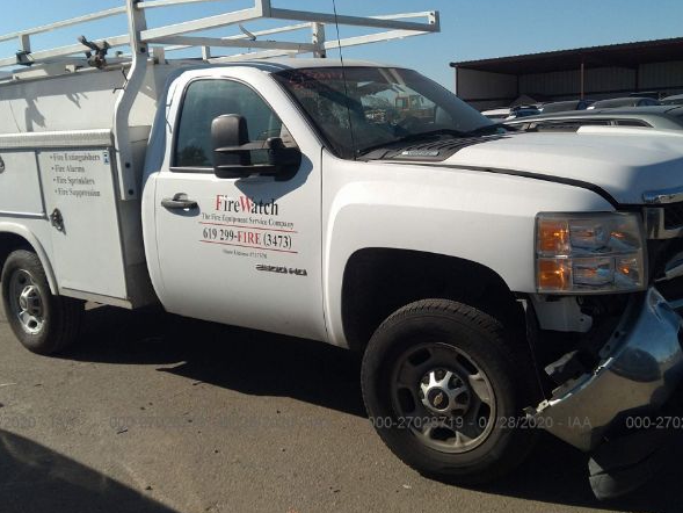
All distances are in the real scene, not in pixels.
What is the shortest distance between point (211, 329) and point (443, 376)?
3.32 m

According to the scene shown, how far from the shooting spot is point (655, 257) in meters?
3.12

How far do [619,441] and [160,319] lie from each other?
15.6 ft

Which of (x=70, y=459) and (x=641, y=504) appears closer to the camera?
(x=641, y=504)

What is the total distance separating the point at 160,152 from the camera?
4.58 m

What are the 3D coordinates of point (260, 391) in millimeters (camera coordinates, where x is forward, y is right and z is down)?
(4865, -541, 900)

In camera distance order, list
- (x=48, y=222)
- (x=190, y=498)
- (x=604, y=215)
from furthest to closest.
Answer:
1. (x=48, y=222)
2. (x=190, y=498)
3. (x=604, y=215)

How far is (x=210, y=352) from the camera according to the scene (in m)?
5.73

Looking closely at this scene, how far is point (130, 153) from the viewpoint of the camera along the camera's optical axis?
4.65 m

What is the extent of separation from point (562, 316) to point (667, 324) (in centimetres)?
42

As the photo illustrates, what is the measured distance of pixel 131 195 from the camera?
4.68 meters

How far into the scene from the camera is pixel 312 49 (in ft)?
20.1

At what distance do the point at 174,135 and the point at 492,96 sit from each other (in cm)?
3996

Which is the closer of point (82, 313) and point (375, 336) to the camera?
point (375, 336)

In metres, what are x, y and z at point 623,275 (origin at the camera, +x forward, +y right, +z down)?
(2.96, 1.16, 0.08)

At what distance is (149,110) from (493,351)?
9.50 feet

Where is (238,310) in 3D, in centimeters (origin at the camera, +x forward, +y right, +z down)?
(429, -61, 32)

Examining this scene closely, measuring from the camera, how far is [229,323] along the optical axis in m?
4.45

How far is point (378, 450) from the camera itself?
394cm

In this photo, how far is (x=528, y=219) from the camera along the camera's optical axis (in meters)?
2.99

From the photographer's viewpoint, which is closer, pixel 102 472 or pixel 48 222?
pixel 102 472

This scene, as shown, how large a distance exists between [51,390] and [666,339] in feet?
13.2

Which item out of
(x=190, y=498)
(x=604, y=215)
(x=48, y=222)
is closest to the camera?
(x=604, y=215)
